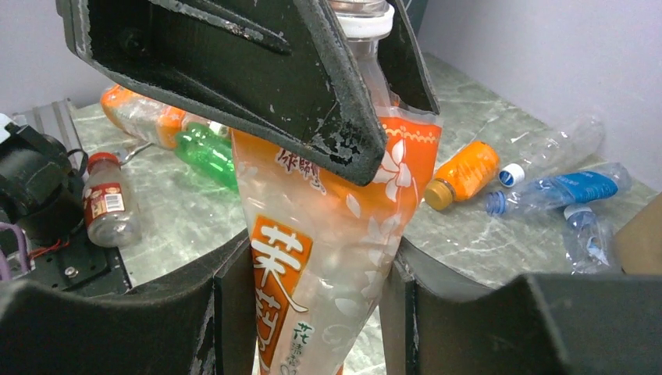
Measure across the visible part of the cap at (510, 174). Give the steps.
Physical span ~ 3.5 cm
Opposite edges: (500, 180), (522, 168)
Span in pixels = sqrt((522 - 500)**2 + (180 - 168)**2) = 25 px
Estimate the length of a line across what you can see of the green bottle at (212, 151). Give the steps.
Physical span ~ 5.5 cm
Opposite edges: (202, 170), (221, 137)
Span in pixels = sqrt((221 - 202)**2 + (170 - 137)**2) = 38 px
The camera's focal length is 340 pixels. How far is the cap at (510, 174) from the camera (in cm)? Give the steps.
Distance = focal length * physical span / span in pixels = 340 * 3.5 / 25 = 47.6 cm
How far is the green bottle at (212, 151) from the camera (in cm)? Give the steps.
Distance = focal length * physical span / span in pixels = 340 * 5.5 / 38 = 49.2 cm
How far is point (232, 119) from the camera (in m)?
0.089
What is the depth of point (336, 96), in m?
0.080
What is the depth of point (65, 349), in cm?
3.9
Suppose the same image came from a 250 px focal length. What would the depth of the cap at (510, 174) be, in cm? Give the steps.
Distance = focal length * physical span / span in pixels = 250 * 3.5 / 25 = 35.0 cm
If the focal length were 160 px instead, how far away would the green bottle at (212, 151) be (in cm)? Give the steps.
Distance = focal length * physical span / span in pixels = 160 * 5.5 / 38 = 23.2 cm
